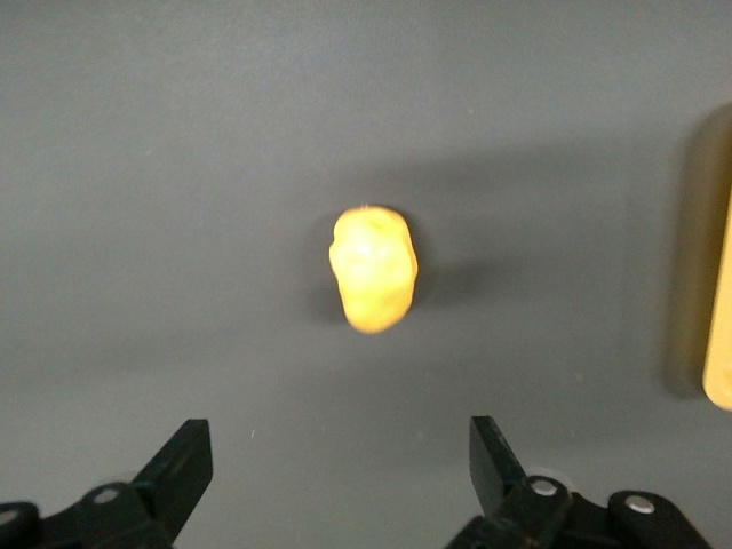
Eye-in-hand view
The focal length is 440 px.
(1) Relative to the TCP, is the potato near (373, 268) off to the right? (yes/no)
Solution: Yes.
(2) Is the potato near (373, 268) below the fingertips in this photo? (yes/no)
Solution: No.
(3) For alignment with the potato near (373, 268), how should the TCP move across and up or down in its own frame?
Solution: Right 1.3cm and up 5.7cm.
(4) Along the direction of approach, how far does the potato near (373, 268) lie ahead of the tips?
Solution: Around 14.9cm.
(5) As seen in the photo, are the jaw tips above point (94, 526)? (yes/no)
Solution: Yes.
